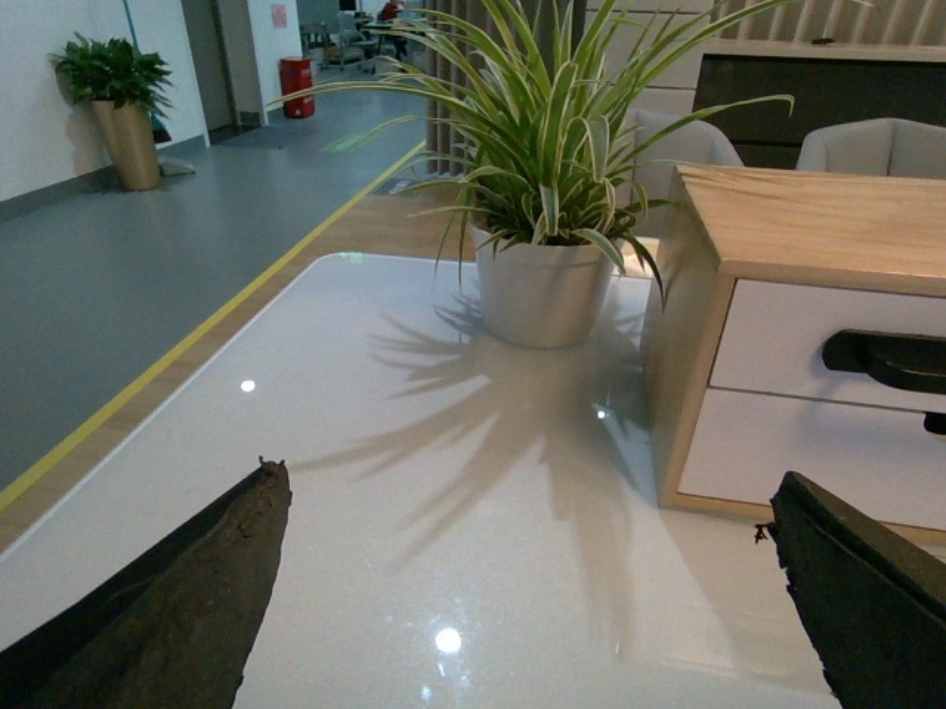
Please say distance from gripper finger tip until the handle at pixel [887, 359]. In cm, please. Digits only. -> 34.7
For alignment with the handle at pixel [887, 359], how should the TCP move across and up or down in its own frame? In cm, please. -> 24.1 to the right / 10.4 down
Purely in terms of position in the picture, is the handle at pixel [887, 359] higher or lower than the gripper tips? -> higher
